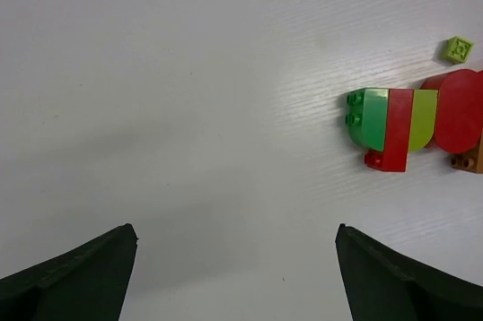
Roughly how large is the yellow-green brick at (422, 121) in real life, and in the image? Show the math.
True size ≈ 4.5 cm
Endpoints: (420, 149), (426, 89)
Apparent size = √((426 − 420)² + (149 − 89)²) = 60 px
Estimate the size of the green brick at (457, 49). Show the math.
True size ≈ 2.1 cm
Endpoints: (446, 45), (469, 54)
Apparent size = √((469 − 446)² + (54 − 45)²) = 25 px
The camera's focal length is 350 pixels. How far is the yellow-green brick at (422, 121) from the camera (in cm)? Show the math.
Depth = focal length × true size ÷ apparent size = 350 × 4.5 ÷ 60 = 26.2 cm
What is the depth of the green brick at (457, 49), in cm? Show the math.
Depth = focal length × true size ÷ apparent size = 350 × 2.1 ÷ 25 = 29.4 cm
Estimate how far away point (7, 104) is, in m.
0.284
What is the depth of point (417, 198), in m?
0.310
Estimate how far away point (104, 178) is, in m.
0.298
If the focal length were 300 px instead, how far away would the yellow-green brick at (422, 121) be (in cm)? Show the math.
Depth = focal length × true size ÷ apparent size = 300 × 4.5 ÷ 60 = 22.5 cm
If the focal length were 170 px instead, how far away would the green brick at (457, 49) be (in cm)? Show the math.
Depth = focal length × true size ÷ apparent size = 170 × 2.1 ÷ 25 = 14.3 cm
